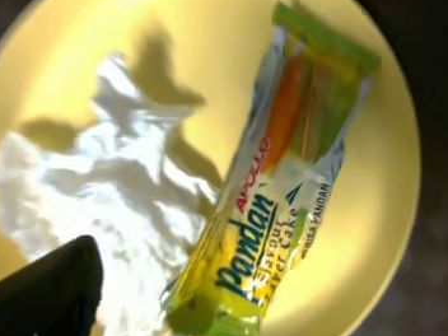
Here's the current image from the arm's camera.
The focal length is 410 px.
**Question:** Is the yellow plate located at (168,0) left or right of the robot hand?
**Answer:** Left

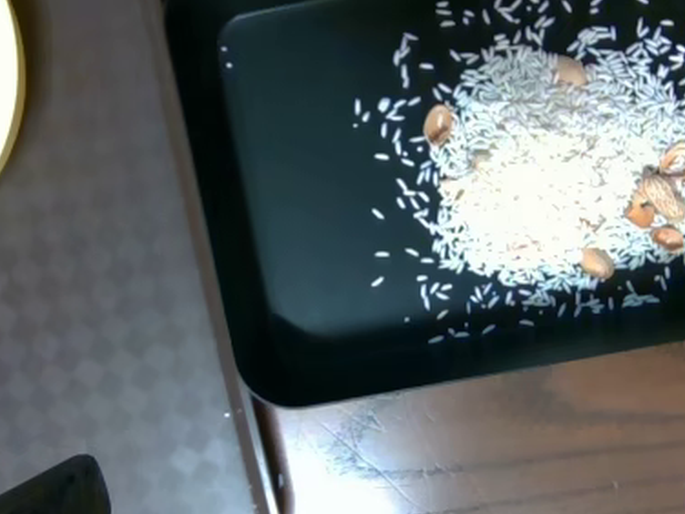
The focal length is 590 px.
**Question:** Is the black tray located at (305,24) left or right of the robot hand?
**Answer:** Left

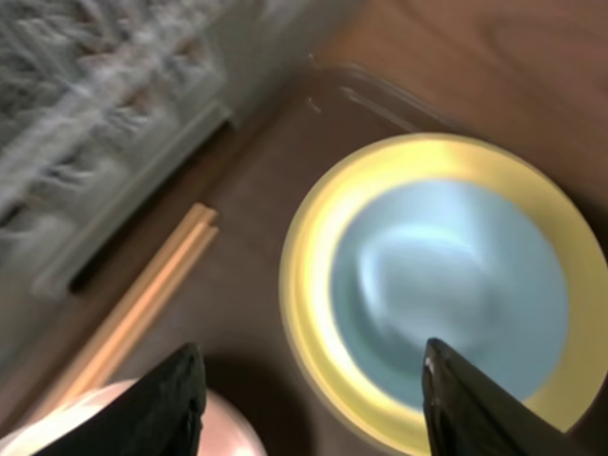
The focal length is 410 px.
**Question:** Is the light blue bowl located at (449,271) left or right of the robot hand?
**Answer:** Right

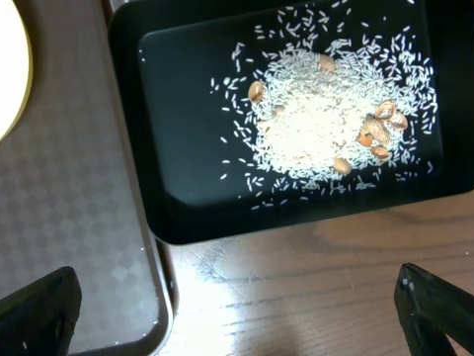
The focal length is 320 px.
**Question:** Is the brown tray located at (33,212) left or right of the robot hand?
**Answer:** Left

